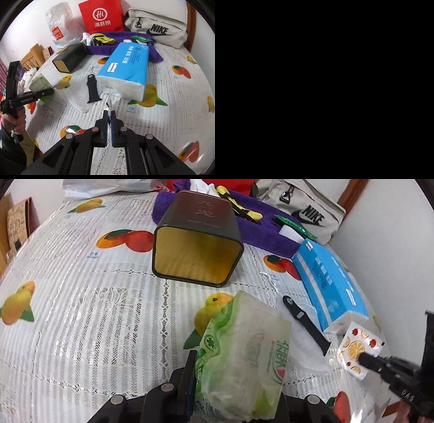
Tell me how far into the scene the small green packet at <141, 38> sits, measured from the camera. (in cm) 27.3 cm
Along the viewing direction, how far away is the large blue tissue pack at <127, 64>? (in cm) 14.5 cm
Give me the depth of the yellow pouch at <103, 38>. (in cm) 32.8 cm
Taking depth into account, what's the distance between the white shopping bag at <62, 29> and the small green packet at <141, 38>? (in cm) 43.7 cm
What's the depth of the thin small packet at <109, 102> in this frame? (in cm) 13.2 cm
